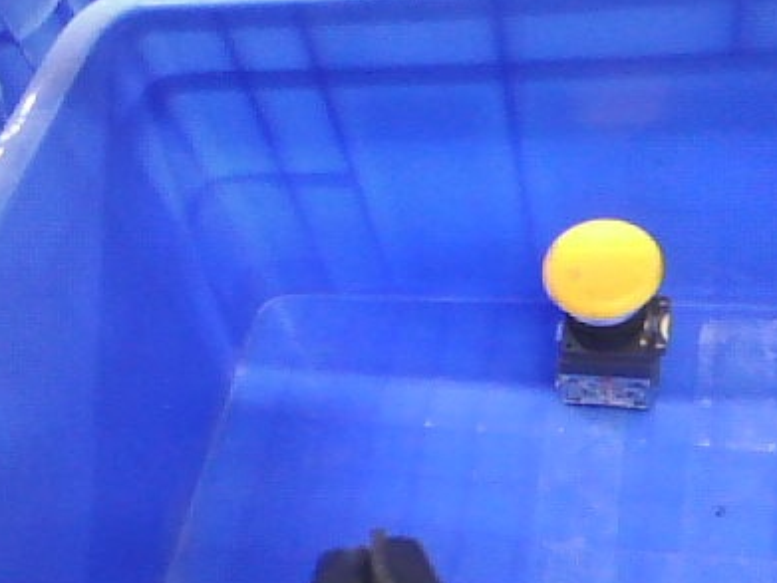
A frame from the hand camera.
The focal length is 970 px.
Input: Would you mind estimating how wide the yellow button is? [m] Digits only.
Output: 0.037
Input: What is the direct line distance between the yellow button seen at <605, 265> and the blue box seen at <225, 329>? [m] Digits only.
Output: 0.166
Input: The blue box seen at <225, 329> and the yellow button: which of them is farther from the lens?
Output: blue box
